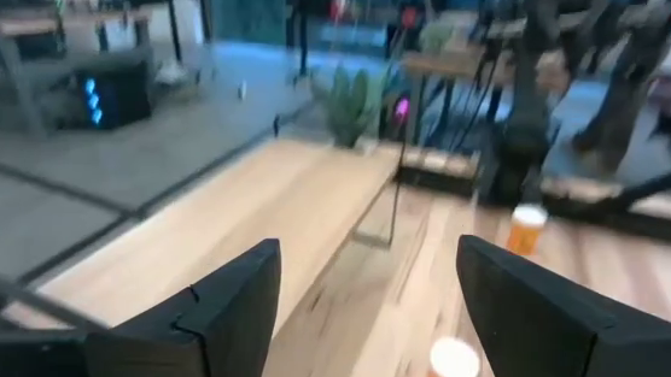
**Question:** Determine the additional camera distance of the spot at [111, 190] over the spot at [121, 260].
**Answer:** 200 cm.

**Question:** i need the depth for the spot at [611, 162]
**Answer:** 290 cm.

**Question:** How far from the camera would you say the spot at [58, 83] is?
**Answer:** 306 cm.

**Question:** How big is the depth gap between the spot at [233, 12] and the spot at [590, 276]?
**Answer:** 420 cm.

**Question:** what's the real distance the spot at [233, 12] to the spot at [611, 162]
**Answer:** 429 cm.

**Question:** What is the distance between the spot at [111, 190] and the spot at [121, 260], measured point to point?
**Answer:** 232 cm.

**Question:** Give me the range from the camera to the spot at [200, 140].
**Answer:** 306 cm.

